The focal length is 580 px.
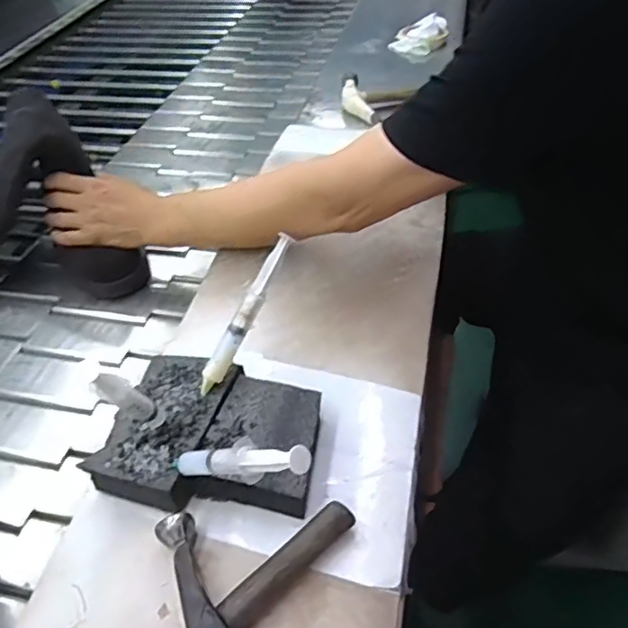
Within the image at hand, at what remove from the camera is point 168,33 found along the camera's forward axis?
58.45 inches

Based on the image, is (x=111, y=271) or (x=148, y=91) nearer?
(x=111, y=271)

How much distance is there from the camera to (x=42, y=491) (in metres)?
0.535

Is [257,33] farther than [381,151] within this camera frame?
Yes

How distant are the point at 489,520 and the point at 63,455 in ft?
2.145

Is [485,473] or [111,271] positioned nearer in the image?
[111,271]

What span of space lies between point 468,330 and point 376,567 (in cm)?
76.3

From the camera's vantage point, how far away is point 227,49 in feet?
4.358

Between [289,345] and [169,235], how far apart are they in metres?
0.223

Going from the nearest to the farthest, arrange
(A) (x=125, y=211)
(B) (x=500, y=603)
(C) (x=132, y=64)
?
(A) (x=125, y=211) < (B) (x=500, y=603) < (C) (x=132, y=64)

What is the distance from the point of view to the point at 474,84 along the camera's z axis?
755mm

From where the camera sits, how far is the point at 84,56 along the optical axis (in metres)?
1.387

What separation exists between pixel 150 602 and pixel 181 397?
15.6cm

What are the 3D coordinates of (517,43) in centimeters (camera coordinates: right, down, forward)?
(23.6, -31.4, 67.8)

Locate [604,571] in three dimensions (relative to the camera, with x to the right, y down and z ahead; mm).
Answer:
(481, 427, 968)

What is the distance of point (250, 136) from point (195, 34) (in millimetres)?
622

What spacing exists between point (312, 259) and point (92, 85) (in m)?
0.884

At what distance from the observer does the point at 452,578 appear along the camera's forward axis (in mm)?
892

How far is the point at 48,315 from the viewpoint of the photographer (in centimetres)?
69.7

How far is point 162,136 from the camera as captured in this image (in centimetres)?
102.1

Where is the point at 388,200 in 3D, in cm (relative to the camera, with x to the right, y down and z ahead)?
(6.9, -10.5, 54.1)

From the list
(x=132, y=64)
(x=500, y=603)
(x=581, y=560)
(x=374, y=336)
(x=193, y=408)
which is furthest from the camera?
(x=132, y=64)

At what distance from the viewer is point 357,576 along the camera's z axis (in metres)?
0.409
